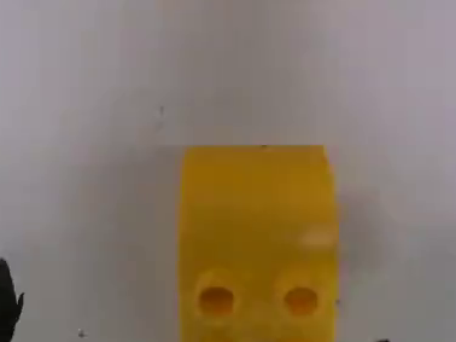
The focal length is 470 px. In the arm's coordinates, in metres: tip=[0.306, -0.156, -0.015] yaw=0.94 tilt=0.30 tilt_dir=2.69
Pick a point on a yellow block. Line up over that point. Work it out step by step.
Yellow block: at (257, 233)
Going straight down, the gripper lands at: (245, 282)
Gap right in the image ≈ 0.003 m
Gap up in the image ≈ 0.015 m
Image right, in the arm's axes = (cos(yaw), sin(yaw)) = (cos(0.94), sin(0.94)) = (0.590, 0.808)
Image up, in the arm's axes = (-sin(yaw), cos(yaw)) = (-0.808, 0.590)
Move = gap right * image right + gap up * image up = 0.003 * (0.590, 0.808) + 0.015 * (-0.808, 0.590) = (-0.010, 0.011) m
Target = tip + move = (0.306, -0.156) + (-0.010, 0.011) = (0.296, -0.145) m
Distance to move = sqrt((-0.010)^2 + 0.011^2) = 0.015 m
Lined up before the move (within 0.02 m)? 0.015 < 0.02, so yes
